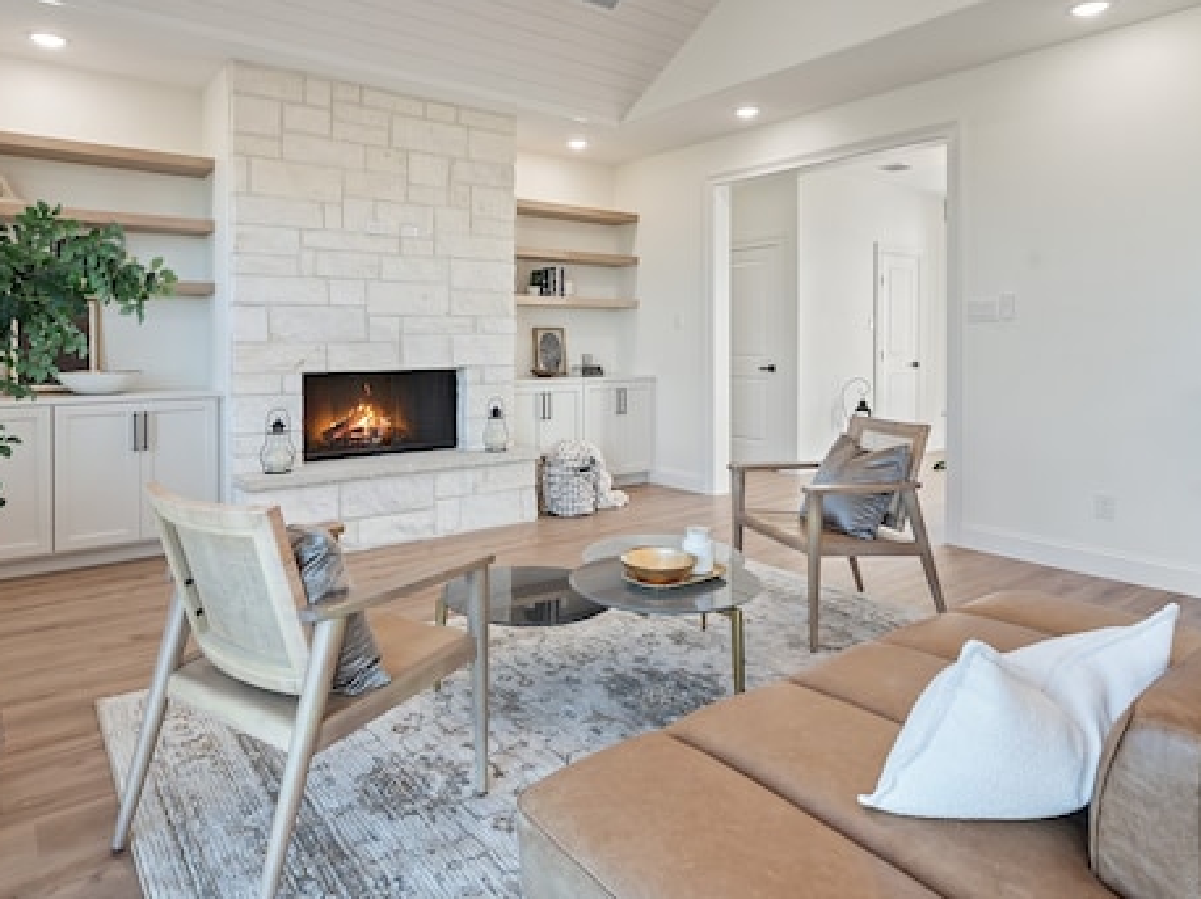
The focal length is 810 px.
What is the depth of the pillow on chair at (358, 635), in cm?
178.2
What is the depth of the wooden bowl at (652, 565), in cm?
253.7
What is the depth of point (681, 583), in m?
2.55
